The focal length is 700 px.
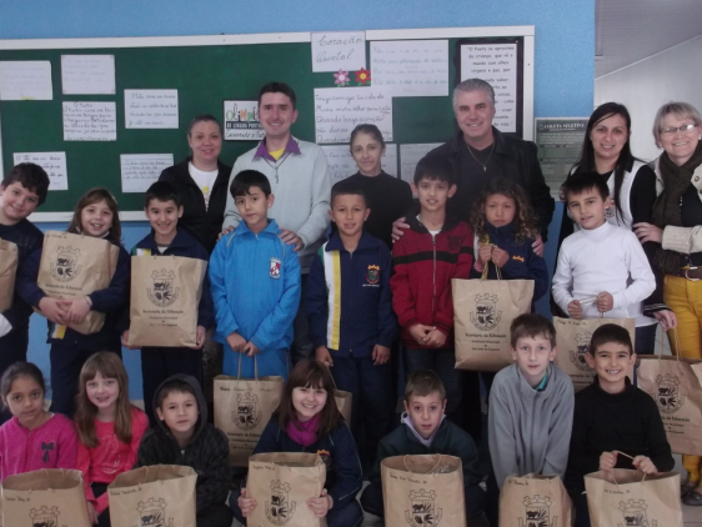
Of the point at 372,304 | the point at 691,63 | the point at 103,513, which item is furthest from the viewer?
the point at 691,63

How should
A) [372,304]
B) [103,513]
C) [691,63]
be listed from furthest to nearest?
[691,63] > [372,304] > [103,513]

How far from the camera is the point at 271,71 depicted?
3.57 m

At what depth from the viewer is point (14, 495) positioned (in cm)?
211

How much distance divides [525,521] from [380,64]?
2.31 metres

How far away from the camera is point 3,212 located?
282 cm

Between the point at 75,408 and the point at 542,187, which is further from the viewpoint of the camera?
the point at 542,187

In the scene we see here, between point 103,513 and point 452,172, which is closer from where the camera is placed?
point 103,513

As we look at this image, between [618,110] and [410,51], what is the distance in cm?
118

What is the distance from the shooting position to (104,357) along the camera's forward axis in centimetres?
252

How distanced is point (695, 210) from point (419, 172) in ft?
3.48

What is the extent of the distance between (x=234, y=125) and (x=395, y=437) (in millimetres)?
1910

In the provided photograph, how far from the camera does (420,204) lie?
9.36 ft

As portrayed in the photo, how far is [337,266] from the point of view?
2832 millimetres

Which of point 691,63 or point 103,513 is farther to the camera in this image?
point 691,63

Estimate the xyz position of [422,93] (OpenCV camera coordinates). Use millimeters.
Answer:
(367, -870, 3541)

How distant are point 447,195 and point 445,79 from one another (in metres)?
1.00

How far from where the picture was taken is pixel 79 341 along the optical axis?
2.81 meters

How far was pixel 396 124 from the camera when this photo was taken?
11.7ft

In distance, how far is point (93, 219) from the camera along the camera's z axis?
276 cm

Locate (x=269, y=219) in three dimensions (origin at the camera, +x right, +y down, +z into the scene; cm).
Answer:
(-36, -19, 305)

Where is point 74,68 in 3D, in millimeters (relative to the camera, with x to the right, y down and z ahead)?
(-1434, -1014, 3641)

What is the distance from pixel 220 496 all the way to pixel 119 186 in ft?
6.34
